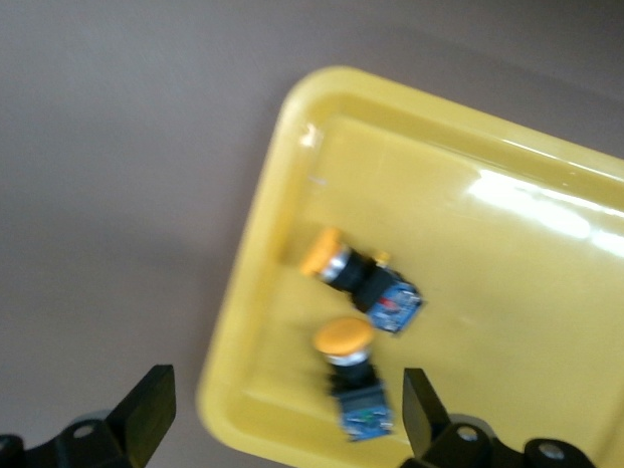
<question>How far are the spot at <267, 368> and the spot at <89, 362> from each other?
A: 13.6 cm B: 29.7 cm C: 6.2 cm</question>
<answer>A</answer>
<question>What's the length of the vector from the spot at <533, 431> to the spot at <178, 51>?
A: 10.6 cm B: 20.0 cm C: 37.8 cm D: 5.6 cm</question>
<answer>C</answer>
<question>what is distance of the spot at <178, 51> to the camera
A: 13.1 cm B: 25.7 cm C: 6.7 cm D: 50.4 cm</question>
<answer>B</answer>
<question>How far back from the lens is the spot at <273, 277>?
A: 27.9 cm B: 55.2 cm C: 109.1 cm</question>
<answer>A</answer>
<question>Depth of the spot at <89, 362> from the viewer?
A: 29.5 cm B: 49.8 cm C: 17.5 cm</question>
<answer>A</answer>
<question>distance camera the spot at <267, 368>
A: 29.2 cm B: 15.6 cm C: 8.3 cm D: 54.6 cm</question>
<answer>A</answer>
